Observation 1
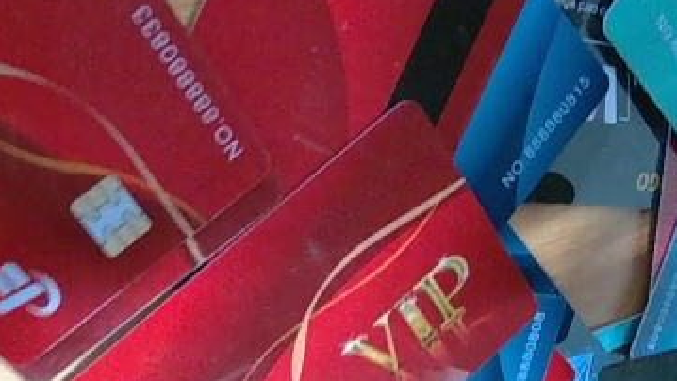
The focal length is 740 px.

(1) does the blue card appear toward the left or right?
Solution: right
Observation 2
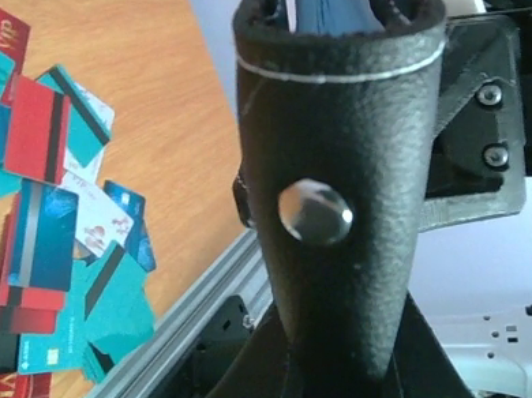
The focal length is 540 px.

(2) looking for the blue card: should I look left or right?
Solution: left
